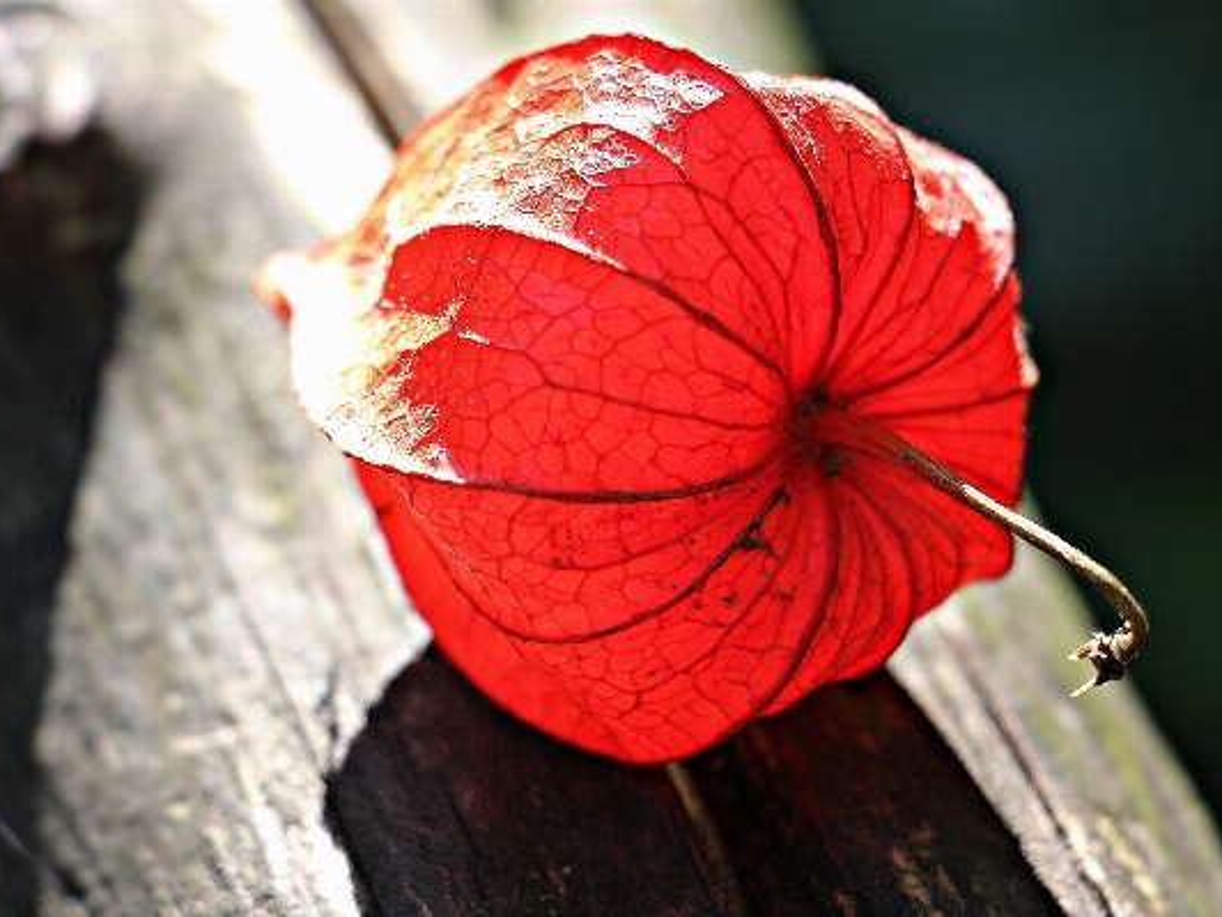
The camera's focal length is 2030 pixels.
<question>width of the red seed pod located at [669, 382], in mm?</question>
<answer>50 millimeters</answer>
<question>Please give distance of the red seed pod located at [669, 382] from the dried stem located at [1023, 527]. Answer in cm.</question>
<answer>2.4 centimeters</answer>
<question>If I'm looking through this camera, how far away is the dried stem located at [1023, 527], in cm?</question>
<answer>12.6 centimeters</answer>
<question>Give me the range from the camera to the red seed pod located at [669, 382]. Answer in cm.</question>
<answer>12.6 centimeters</answer>
